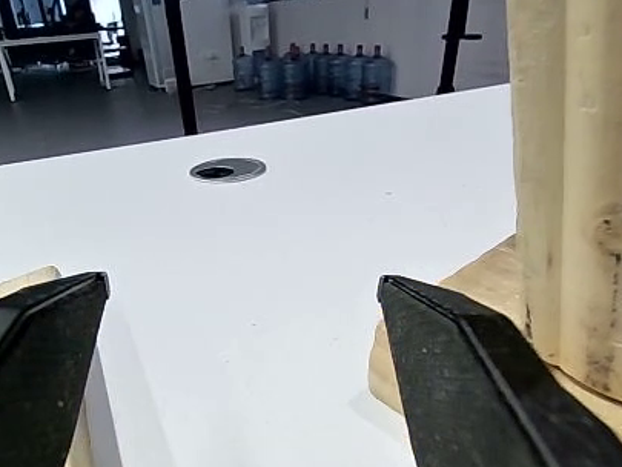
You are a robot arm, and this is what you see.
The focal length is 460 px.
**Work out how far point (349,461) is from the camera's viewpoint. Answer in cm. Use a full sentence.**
Point (349,461) appears at a camera distance of 12.9 centimetres.

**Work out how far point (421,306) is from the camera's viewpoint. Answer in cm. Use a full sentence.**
Point (421,306) appears at a camera distance of 8.4 centimetres.

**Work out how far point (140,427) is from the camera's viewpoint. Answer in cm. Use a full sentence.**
Point (140,427) appears at a camera distance of 13.7 centimetres.

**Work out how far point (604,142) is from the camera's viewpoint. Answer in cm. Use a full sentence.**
Point (604,142) appears at a camera distance of 8.8 centimetres.

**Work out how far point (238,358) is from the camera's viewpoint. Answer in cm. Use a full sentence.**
Point (238,358) appears at a camera distance of 16.6 centimetres.

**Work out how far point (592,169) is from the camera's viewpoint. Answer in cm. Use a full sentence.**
Point (592,169) appears at a camera distance of 9.2 centimetres.

